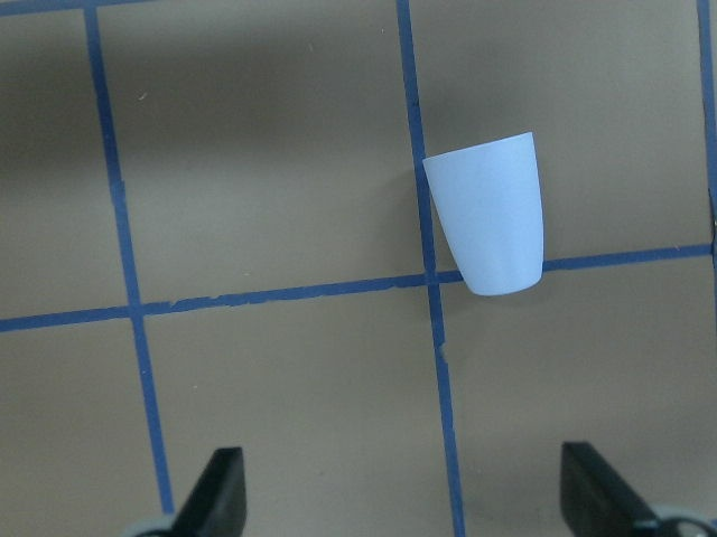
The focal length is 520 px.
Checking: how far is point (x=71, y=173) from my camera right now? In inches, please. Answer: 15.8 in.
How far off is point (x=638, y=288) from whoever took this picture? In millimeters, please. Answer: 424 mm.
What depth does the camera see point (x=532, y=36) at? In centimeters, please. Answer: 40.5 cm.
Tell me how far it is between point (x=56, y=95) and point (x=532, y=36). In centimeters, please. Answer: 37.0 cm.
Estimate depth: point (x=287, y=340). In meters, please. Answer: 0.417 m.
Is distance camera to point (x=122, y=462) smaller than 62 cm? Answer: Yep.
